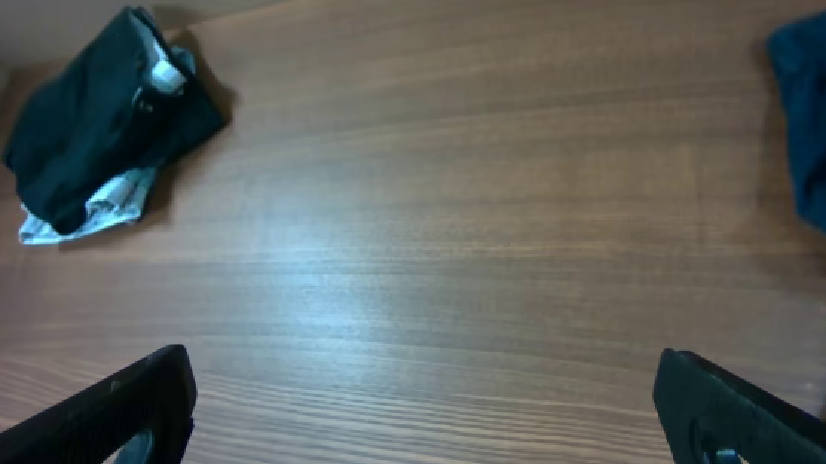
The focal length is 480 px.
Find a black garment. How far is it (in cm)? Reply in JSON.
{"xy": [101, 127], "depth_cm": 57.2}
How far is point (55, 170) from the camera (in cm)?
59.3
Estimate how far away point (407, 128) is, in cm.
52.6
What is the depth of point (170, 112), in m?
0.596
